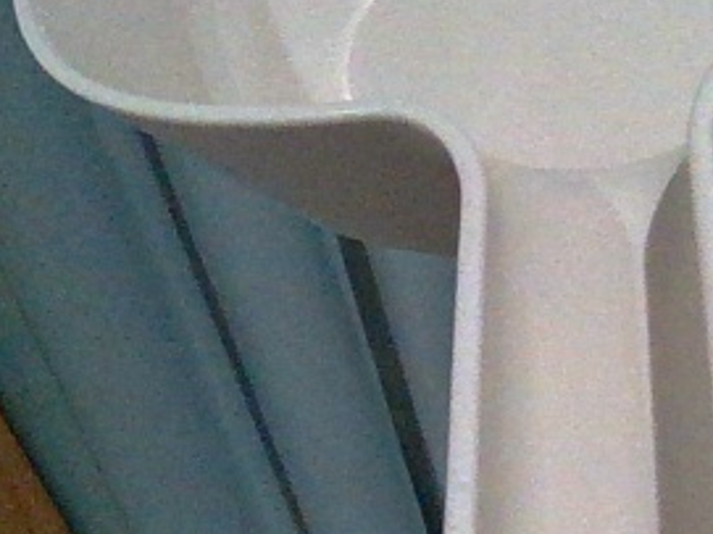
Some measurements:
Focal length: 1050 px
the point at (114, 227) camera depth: 87.4 cm.
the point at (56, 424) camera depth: 95.1 cm.
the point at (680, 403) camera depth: 9.5 cm.
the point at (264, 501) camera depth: 101.8 cm.
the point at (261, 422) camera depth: 96.0 cm.
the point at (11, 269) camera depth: 86.2 cm.
